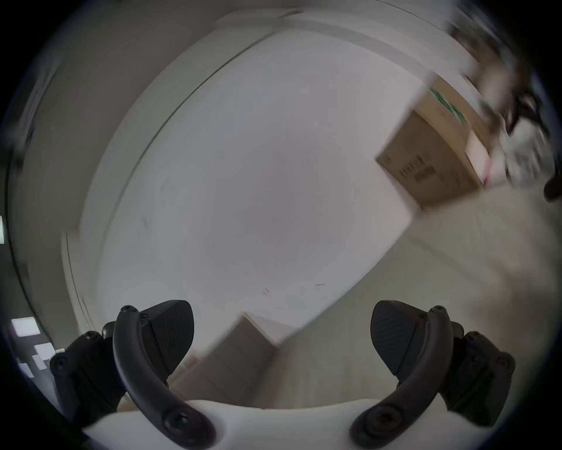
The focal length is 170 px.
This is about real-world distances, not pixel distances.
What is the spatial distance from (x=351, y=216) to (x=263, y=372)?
115.4 cm

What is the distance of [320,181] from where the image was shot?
1.12 metres

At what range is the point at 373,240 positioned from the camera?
1027 millimetres

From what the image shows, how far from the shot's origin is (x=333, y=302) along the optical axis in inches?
41.47

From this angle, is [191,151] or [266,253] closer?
[266,253]

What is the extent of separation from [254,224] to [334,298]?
0.78 metres

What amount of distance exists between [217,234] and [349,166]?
3.670 feet

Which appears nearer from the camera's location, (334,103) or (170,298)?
(334,103)

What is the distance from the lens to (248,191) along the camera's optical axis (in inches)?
47.81

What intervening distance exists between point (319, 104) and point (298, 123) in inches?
10.83

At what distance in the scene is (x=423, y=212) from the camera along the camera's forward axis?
35.74 inches

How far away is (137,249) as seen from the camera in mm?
1460

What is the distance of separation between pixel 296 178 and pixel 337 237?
50.3 centimetres

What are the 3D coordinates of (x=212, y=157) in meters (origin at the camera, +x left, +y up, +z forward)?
(0.607, 0.602, 1.303)

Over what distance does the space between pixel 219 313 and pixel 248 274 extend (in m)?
0.46

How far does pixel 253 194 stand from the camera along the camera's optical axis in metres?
1.21

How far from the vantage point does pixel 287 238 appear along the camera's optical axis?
1141 mm

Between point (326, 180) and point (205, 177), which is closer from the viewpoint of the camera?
point (326, 180)

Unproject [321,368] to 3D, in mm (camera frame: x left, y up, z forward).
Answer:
(-164, -580, 503)

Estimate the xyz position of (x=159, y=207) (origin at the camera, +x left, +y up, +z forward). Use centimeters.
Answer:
(124.1, 18.6, 140.3)

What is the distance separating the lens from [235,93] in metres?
1.32
